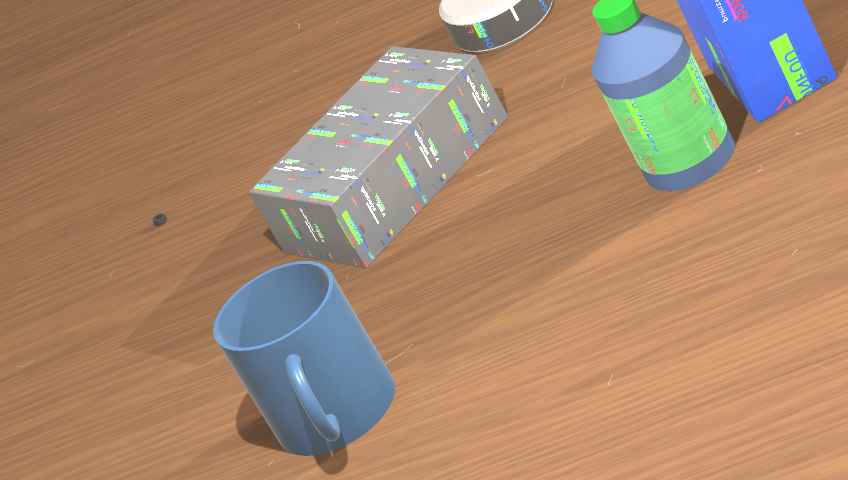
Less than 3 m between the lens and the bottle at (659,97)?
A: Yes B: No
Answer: A
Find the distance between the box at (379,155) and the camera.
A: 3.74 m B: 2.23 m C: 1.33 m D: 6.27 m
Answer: B
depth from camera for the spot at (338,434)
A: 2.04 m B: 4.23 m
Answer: A
